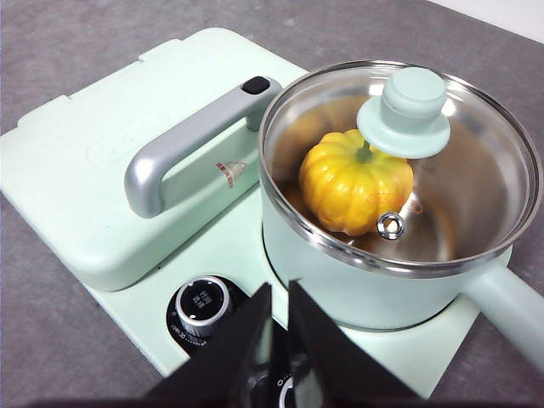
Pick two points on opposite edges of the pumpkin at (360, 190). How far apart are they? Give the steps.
Actual span ≈ 7.2 cm
Edge pixels: (305, 156), (393, 210)
Span in the image = √((393 - 305)² + (210 - 156)²) = 103 px
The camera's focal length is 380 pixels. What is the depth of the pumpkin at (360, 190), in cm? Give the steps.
Distance from the camera = focal length × actual span / span in the image = 380 × 7.2 / 103 = 26.6 cm
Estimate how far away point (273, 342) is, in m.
0.240
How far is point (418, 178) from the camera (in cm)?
28.9
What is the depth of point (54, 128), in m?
0.306
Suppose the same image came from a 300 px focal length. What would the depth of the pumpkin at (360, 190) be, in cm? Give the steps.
Distance from the camera = focal length × actual span / span in the image = 300 × 7.2 / 103 = 21.0 cm
